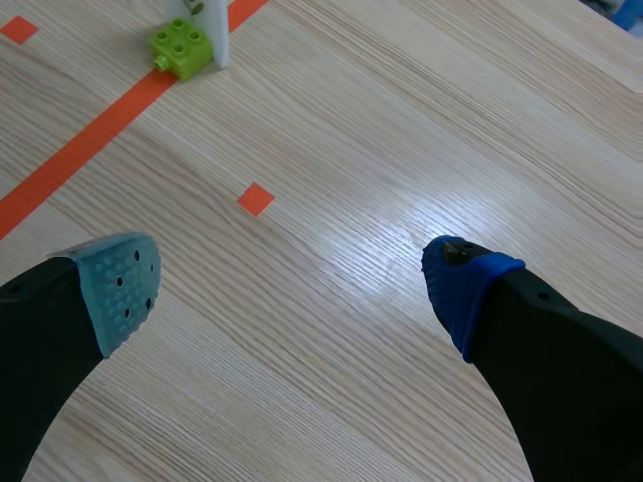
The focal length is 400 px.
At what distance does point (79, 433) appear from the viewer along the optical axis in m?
0.221

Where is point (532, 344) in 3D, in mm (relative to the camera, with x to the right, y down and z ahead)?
(42, 22, 80)

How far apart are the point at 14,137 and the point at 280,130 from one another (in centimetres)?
18.3

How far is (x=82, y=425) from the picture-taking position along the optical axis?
222 mm

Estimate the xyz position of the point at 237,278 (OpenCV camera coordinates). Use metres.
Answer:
(-0.061, 0.027, 0.264)

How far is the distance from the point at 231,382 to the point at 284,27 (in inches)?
11.33

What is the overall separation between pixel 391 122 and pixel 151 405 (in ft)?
0.882

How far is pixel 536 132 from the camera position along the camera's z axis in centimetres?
35.1

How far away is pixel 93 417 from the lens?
0.737 ft

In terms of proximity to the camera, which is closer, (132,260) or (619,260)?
(132,260)

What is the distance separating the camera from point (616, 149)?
36.3cm

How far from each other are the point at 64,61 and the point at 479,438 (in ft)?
1.313

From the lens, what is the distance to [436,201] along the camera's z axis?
1.017ft

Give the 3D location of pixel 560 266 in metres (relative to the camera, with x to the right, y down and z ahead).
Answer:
(0.186, 0.022, 0.313)

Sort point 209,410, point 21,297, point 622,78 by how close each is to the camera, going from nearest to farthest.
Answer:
point 21,297 → point 209,410 → point 622,78

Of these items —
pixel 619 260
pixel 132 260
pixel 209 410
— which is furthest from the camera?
pixel 619 260

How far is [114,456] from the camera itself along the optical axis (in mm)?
220

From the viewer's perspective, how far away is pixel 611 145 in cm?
36.4

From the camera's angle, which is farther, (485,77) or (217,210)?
(485,77)

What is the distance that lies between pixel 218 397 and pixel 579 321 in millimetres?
220

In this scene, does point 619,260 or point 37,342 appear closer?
point 37,342

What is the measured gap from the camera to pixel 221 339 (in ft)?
0.821

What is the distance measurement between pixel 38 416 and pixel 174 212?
202 mm
